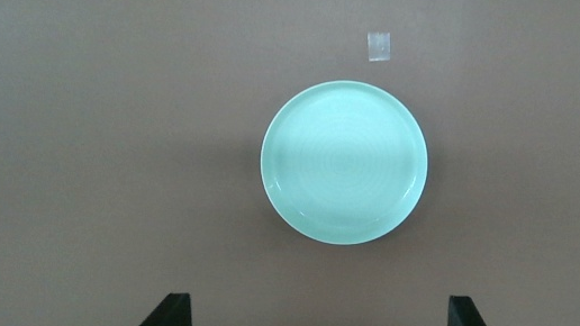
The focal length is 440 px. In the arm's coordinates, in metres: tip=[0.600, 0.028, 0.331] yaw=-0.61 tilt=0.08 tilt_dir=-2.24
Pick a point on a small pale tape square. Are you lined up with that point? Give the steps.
Small pale tape square: pixel (379, 45)
Where the gripper would land: (341, 147)
Offset right in the picture: about 0.045 m
Offset up in the picture: about 0.113 m
Picture right, in the arm's axes = (cos(yaw), sin(yaw)) = (cos(-0.61), sin(-0.61)) = (0.820, -0.573)
Picture up, in the arm's axes = (-sin(yaw), cos(yaw)) = (0.573, 0.820)
Move = offset right * picture right + offset up * picture up = 0.045 * (0.820, -0.573) + 0.113 * (0.573, 0.820) = (0.102, 0.067) m
Goal = tip + move = (0.600, 0.028) + (0.102, 0.067) = (0.702, 0.095) m
Length of the move = sqrt(0.102^2 + 0.067^2) = 0.122 m
Lined up (within 0.02 m)? 0.122 >= 0.02, so no
